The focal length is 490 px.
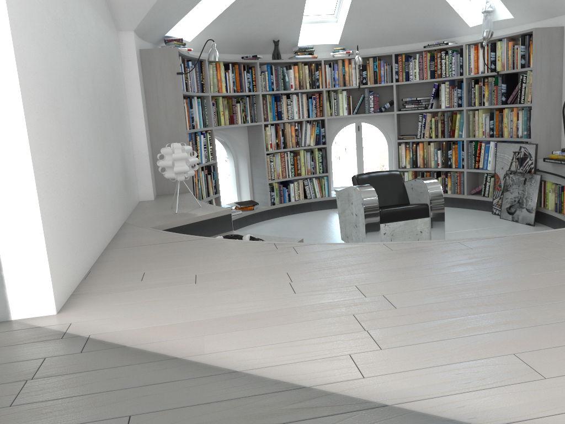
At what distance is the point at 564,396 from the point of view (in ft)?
3.75

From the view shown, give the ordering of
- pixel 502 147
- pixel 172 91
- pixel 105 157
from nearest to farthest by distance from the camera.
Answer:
1. pixel 105 157
2. pixel 172 91
3. pixel 502 147

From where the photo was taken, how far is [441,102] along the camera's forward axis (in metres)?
6.30

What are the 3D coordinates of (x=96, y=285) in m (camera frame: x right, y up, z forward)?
(-0.83, -0.39, 2.19)

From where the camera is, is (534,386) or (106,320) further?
(106,320)

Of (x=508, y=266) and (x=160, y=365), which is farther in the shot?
(x=508, y=266)

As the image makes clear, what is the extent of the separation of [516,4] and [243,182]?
153 inches

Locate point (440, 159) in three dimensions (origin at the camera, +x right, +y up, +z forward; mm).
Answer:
(2075, 499, 6421)

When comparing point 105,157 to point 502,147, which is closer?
point 105,157

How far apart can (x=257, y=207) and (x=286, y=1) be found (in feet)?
8.42

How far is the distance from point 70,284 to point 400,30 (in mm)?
5594

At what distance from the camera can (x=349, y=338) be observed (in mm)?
1509

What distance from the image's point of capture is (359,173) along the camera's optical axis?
724 cm

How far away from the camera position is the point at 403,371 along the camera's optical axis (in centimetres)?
130

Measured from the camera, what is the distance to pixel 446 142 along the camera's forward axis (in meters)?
6.31

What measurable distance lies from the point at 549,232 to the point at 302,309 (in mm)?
1491

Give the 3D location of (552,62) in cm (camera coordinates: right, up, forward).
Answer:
(284, 142, 516)

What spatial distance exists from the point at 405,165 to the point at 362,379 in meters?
5.64

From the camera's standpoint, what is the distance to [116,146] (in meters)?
3.55

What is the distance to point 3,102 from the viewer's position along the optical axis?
1.74m

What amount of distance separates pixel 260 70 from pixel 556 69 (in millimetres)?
3382

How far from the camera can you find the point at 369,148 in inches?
1280

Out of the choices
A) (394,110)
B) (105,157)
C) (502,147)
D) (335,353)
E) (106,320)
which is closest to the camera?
(335,353)
